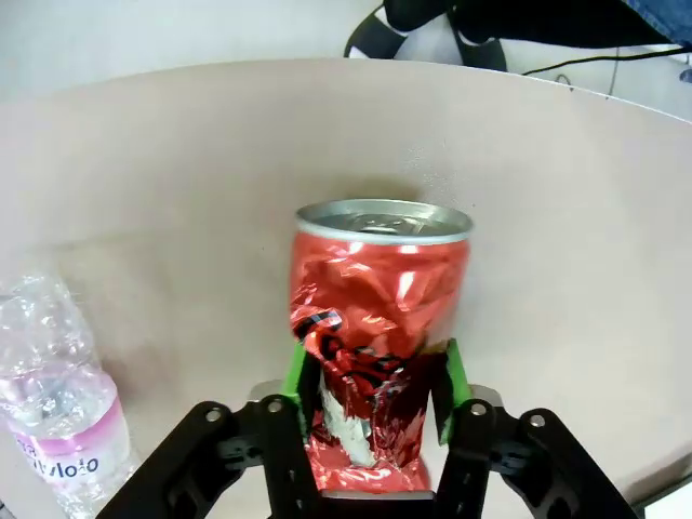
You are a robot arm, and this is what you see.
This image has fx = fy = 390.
**Tell me the distance from the viewpoint to the surface at (580, 205). In mm, please. A rough figure will do. Answer in JSON.**
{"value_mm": 140}

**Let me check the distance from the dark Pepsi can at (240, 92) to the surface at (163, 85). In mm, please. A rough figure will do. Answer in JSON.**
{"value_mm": null}

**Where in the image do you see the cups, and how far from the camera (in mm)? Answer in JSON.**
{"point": null, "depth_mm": null}

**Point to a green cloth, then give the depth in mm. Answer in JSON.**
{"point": null, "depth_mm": null}

